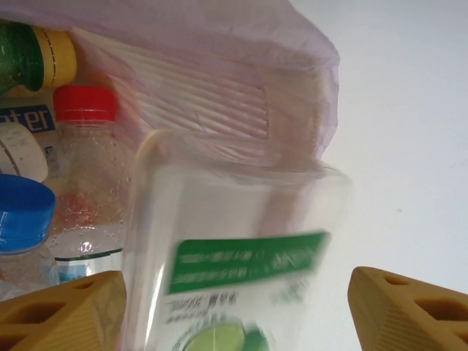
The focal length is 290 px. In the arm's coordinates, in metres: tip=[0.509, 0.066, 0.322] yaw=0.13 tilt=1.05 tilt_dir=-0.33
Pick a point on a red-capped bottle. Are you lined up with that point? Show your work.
Red-capped bottle: at (84, 168)
Spot straight below the gripper: (41, 160)
Gap right in the picture ≈ 0.020 m
Gap up in the picture ≈ -0.030 m
Picture right, in the arm's axes = (cos(yaw), sin(yaw)) = (cos(0.13), sin(0.13)) = (0.992, 0.130)
Picture up, in the arm's axes = (-sin(yaw), cos(yaw)) = (-0.130, 0.992)
Move = gap right × picture right + gap up × picture up = 0.020 × (0.992, 0.130) + (-0.030) × (-0.130, 0.992) = (0.024, -0.027) m
Target = tip + move = (0.509, 0.066) + (0.024, -0.027) = (0.533, 0.039) m
Length of the move = √(0.024² + (-0.027)²) = 0.036 m
Lined up (within 0.02 m)? 0.036 ≥ 0.02, so no
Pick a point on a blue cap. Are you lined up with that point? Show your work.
Blue cap: at (22, 212)
Spot straight below the gripper: (41, 160)
Gap right in the picture ≈ -0.022 m
Gap up in the picture ≈ 0.009 m (measured in the arm's xy plane; from this camera angle, the point appears below the landing spot)
Picture right, in the arm's axes = (cos(yaw), sin(yaw)) = (cos(0.13), sin(0.13)) = (0.992, 0.130)
Picture up, in the arm's axes = (-sin(yaw), cos(yaw)) = (-0.130, 0.992)
Move = gap right × picture right + gap up × picture up = -0.022 × (0.992, 0.130) + 0.009 × (-0.130, 0.992) = (-0.023, 0.006) m
Target = tip + move = (0.509, 0.066) + (-0.023, 0.006) = (0.486, 0.072) m
Length of the move = √((-0.023)² + 0.006²) = 0.024 m
Lined up (within 0.02 m)? 0.024 ≥ 0.02, so no
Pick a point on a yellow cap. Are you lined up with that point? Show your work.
Yellow cap: at (61, 58)
Spot straight below the gripper: (41, 160)
Gap right in the picture ≈ 0.039 m
Gap up in the picture ≈ 0.029 m
Picture right, in the arm's axes = (cos(yaw), sin(yaw)) = (cos(0.13), sin(0.13)) = (0.992, 0.130)
Picture up, in the arm's axes = (-sin(yaw), cos(yaw)) = (-0.130, 0.992)
Move = gap right × picture right + gap up × picture up = 0.039 × (0.992, 0.130) + 0.029 × (-0.130, 0.992) = (0.035, 0.034) m
Target = tip + move = (0.509, 0.066) + (0.035, 0.034) = (0.544, 0.100) m
Length of the move = √(0.035² + 0.034²) = 0.049 m
Lined up (within 0.02 m)? 0.049 ≥ 0.02, so no
